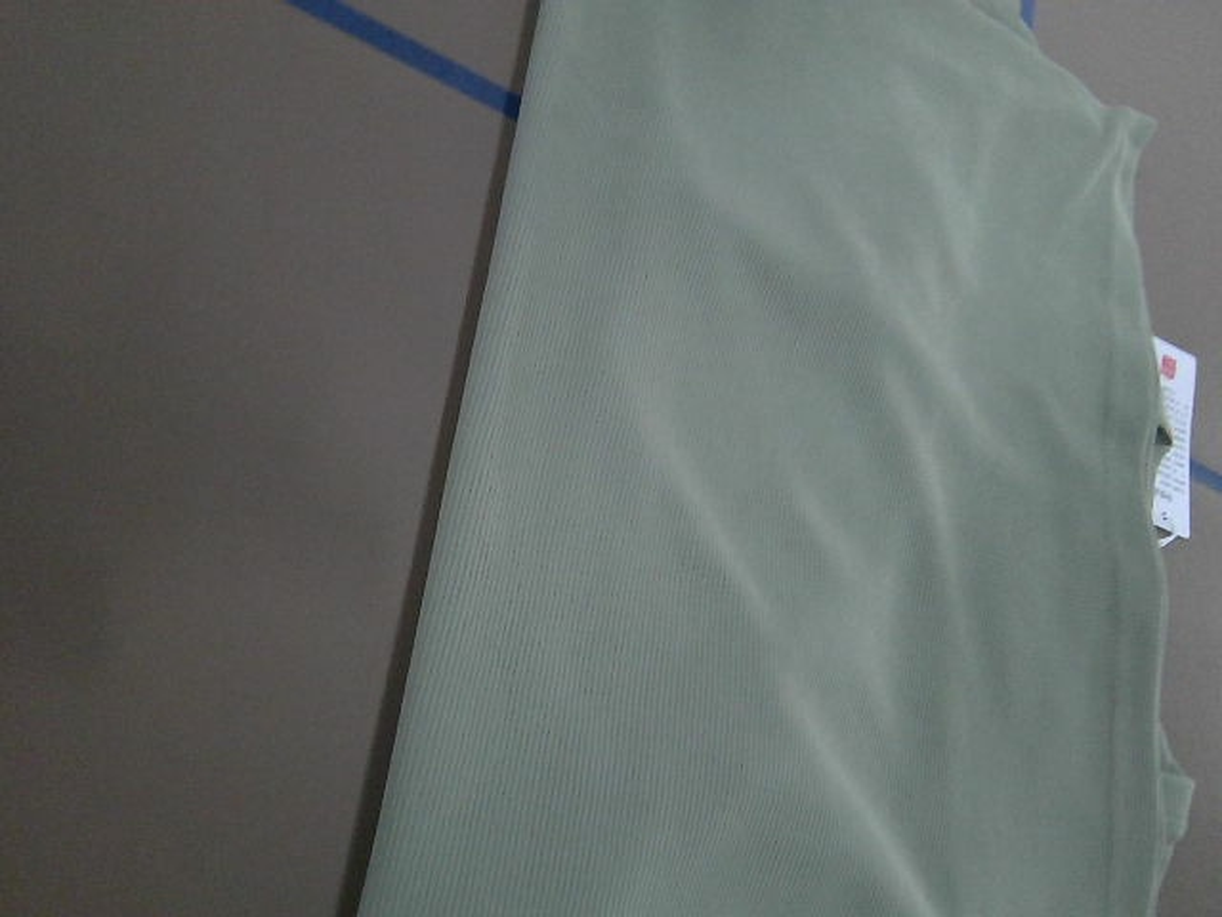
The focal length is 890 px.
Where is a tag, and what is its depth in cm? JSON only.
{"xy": [1177, 363], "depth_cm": 43.5}
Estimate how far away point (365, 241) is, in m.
0.266
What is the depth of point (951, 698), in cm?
33.7
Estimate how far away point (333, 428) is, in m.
0.253
